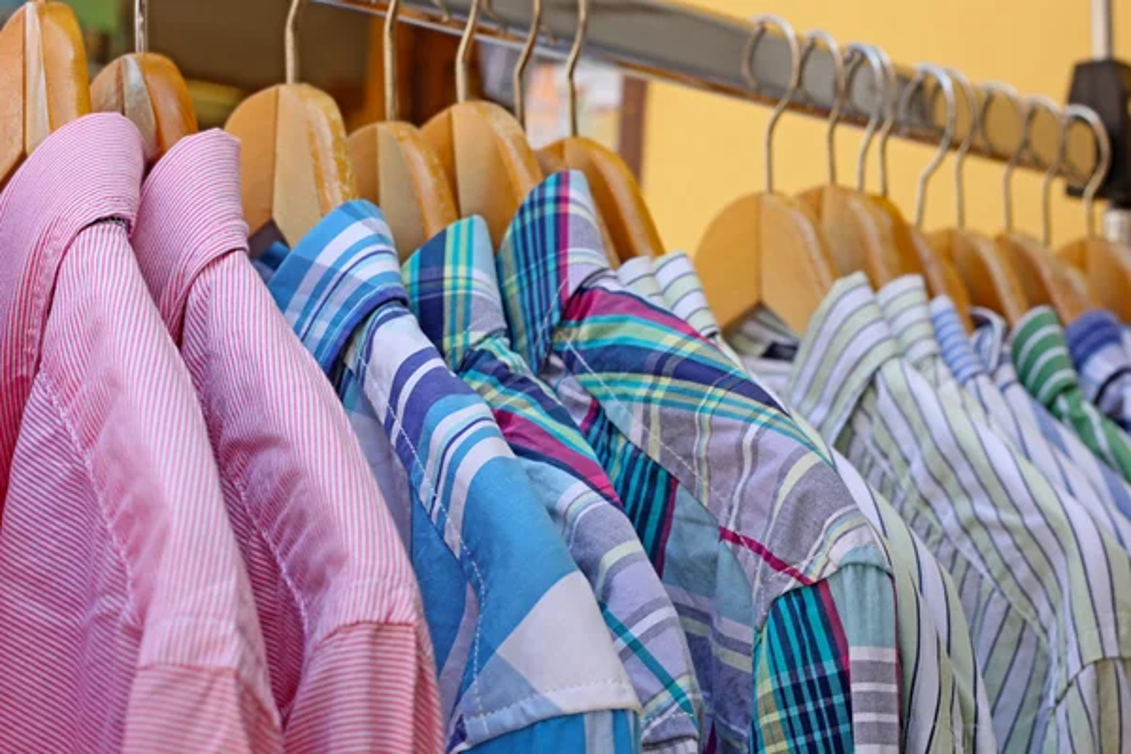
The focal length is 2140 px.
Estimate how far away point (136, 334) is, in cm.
65.6
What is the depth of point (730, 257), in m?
0.983
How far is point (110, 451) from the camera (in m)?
0.643
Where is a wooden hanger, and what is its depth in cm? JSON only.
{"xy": [768, 234], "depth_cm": 95.9}
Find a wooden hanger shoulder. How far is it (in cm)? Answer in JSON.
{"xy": [291, 159], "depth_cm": 82.4}
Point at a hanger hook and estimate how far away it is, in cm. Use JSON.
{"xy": [788, 87], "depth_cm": 102.8}
